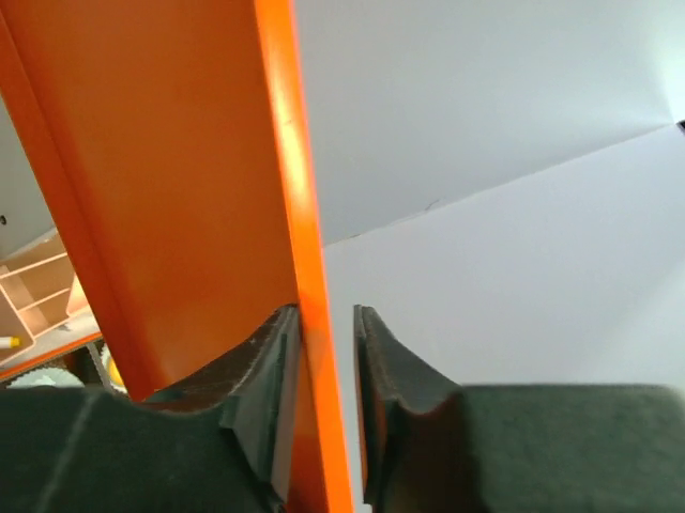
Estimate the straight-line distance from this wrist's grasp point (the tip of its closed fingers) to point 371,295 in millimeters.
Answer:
873

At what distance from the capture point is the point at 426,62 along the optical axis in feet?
2.12

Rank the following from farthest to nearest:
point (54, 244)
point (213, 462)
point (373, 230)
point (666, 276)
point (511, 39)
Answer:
point (373, 230), point (666, 276), point (511, 39), point (54, 244), point (213, 462)

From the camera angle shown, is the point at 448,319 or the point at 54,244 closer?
the point at 54,244

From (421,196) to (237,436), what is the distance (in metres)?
0.95

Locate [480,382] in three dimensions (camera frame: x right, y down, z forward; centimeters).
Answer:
(27.1, 24.4, 84.7)

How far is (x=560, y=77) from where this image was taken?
28.12 inches

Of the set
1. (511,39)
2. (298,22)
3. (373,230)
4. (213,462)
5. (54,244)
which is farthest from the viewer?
(373,230)

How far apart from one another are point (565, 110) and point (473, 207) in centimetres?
28.5

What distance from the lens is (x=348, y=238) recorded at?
1104mm

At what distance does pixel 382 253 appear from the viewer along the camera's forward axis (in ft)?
3.44

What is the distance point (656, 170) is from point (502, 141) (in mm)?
335

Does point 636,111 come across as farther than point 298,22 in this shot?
Yes

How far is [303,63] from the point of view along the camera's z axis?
0.62m

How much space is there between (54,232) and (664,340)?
3.047ft

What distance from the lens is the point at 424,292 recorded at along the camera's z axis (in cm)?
96.8

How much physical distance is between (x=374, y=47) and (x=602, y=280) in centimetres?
62.7

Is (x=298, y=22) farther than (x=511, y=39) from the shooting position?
No

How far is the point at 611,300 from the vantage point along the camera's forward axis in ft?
2.66

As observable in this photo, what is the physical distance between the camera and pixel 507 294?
2.931 feet

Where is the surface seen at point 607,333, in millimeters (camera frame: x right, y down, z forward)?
(498, 138, 792)

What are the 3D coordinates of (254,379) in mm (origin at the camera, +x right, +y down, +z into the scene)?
(-19, 25, 87)

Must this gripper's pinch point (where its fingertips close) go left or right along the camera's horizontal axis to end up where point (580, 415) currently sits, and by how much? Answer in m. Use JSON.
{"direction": "right", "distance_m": 0.025}

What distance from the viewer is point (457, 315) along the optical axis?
36.11 inches

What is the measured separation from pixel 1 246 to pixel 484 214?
2.912 ft

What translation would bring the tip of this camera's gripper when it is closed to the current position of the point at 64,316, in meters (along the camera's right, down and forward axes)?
(-0.289, 0.039, 0.287)

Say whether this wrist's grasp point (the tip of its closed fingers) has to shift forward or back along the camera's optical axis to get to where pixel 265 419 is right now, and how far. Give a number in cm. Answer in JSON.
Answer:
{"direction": "back", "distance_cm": 5.0}
